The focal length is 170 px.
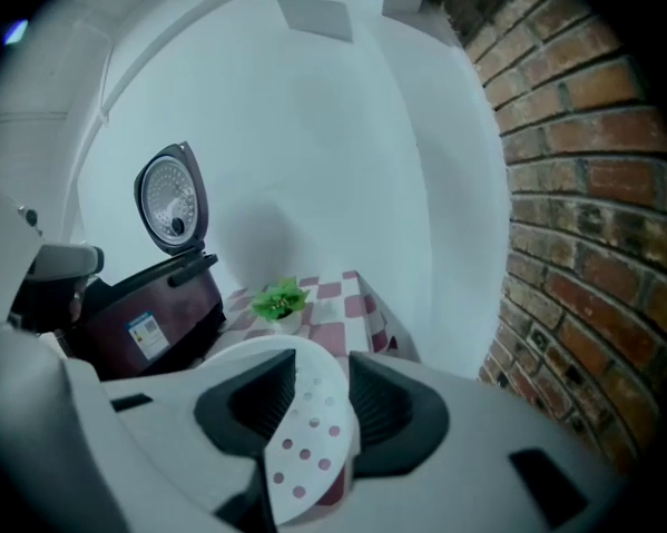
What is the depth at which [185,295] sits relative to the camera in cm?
23.3

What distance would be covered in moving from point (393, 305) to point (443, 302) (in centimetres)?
19.6

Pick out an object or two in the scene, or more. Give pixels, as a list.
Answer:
- steamer tray [310, 443]

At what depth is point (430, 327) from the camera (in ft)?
1.292

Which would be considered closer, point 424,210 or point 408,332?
point 424,210

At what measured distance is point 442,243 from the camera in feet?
1.044

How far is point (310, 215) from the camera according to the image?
1.561ft

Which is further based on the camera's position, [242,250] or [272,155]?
[242,250]

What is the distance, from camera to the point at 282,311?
27.6 cm

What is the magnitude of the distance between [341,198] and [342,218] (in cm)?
5.6

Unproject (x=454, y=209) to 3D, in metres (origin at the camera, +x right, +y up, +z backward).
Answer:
(0.244, 0.114, -0.291)

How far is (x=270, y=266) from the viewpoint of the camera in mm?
539

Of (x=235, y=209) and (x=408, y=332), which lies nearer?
(x=235, y=209)

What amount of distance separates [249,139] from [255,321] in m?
0.523

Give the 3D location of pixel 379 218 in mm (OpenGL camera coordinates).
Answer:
(129, 135, -461)

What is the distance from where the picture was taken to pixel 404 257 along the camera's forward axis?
486mm

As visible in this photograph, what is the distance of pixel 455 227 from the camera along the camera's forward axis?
0.992 feet

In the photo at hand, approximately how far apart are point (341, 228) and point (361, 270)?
0.469ft
